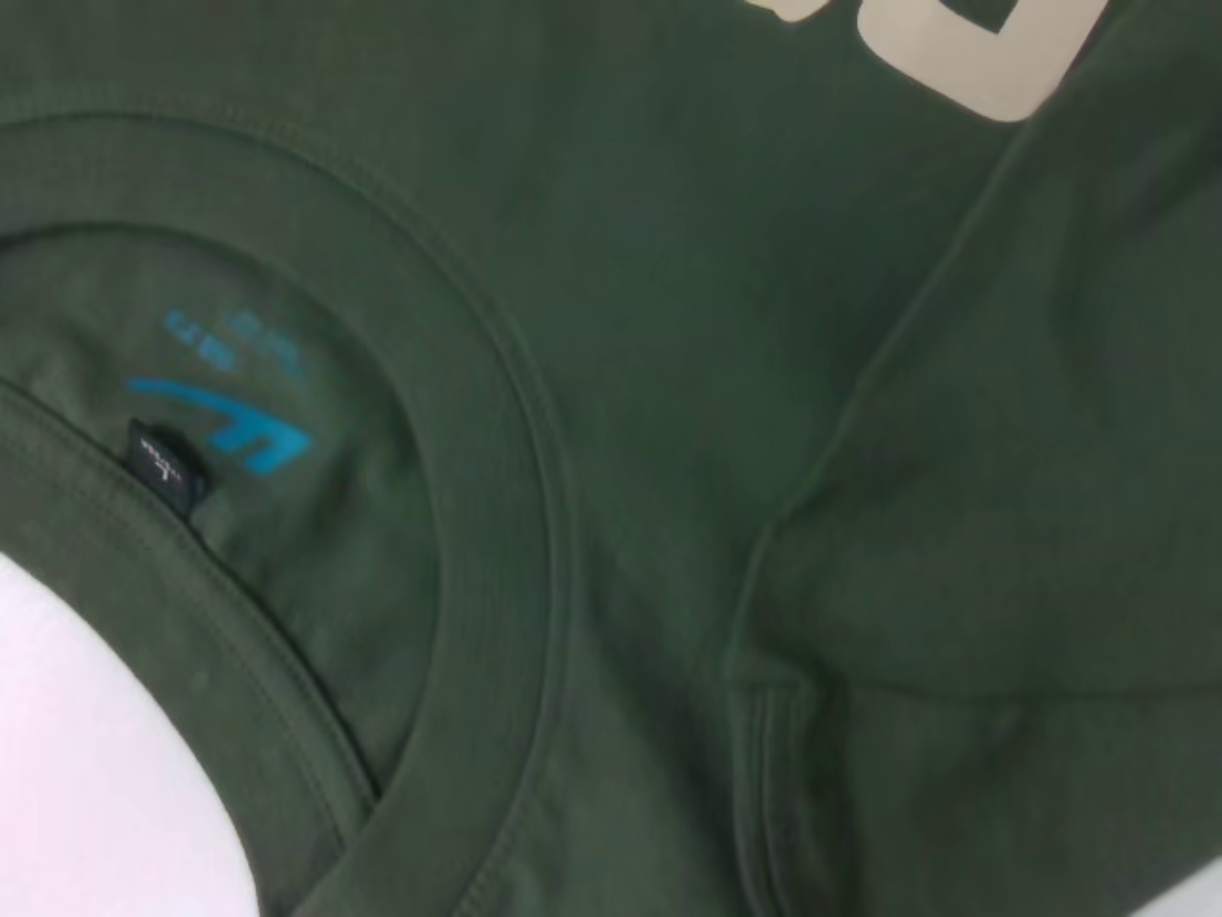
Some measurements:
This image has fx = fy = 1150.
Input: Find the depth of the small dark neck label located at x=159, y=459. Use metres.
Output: 0.214 m
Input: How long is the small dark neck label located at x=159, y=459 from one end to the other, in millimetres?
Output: 19 mm
